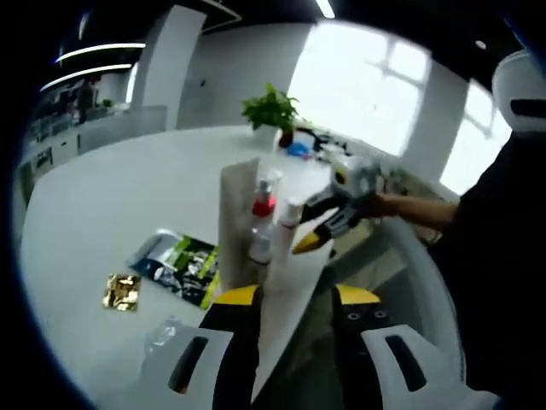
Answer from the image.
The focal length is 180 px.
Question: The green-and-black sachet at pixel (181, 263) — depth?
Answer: 241 millimetres

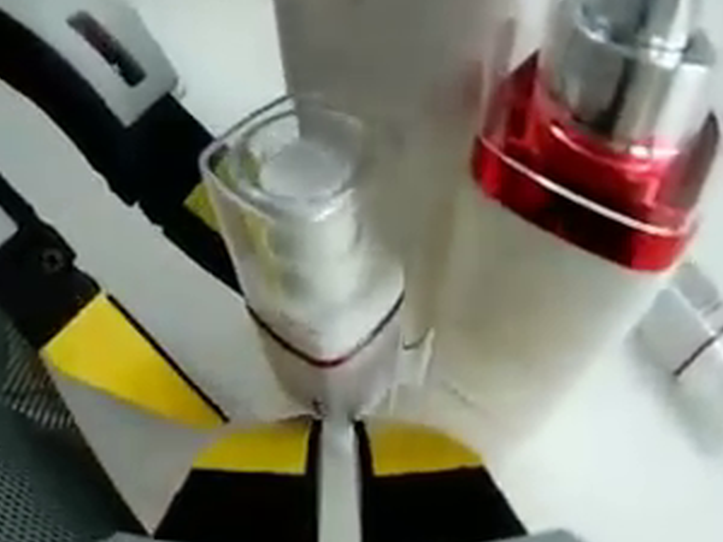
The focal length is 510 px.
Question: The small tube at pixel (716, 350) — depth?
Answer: 150 millimetres

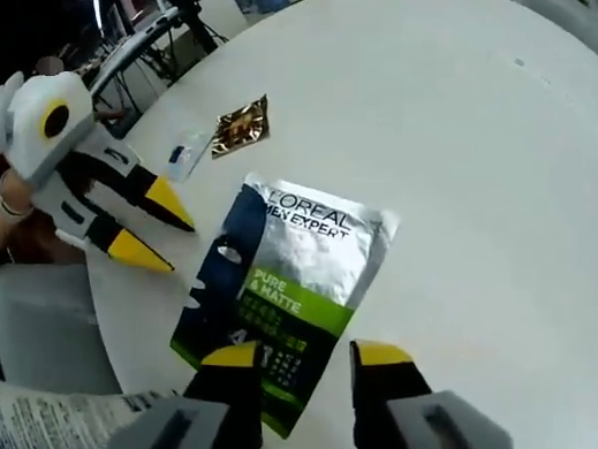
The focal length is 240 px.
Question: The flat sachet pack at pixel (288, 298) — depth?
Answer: 141 millimetres

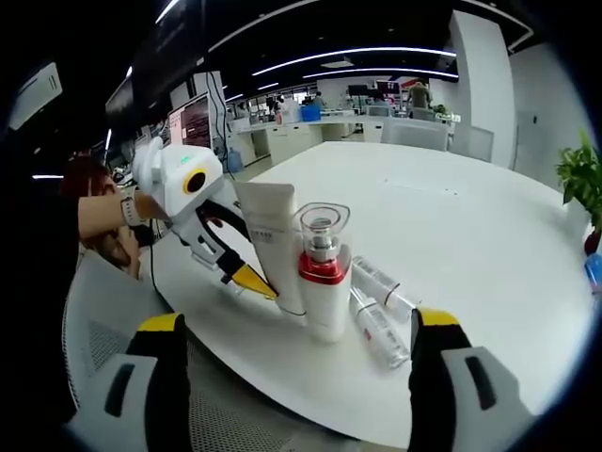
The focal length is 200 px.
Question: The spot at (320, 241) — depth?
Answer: 135 millimetres

